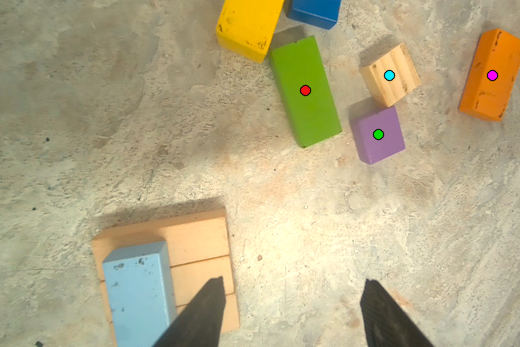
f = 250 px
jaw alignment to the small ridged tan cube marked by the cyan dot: right 3 inches, then up 2 inches
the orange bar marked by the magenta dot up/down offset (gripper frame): up 2 inches
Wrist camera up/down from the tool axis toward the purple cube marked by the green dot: up
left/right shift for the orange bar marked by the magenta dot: right 6 inches
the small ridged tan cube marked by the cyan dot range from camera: 7 inches
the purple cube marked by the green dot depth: 7 inches
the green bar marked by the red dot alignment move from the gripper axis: right 0 inches, then up 2 inches
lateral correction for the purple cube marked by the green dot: right
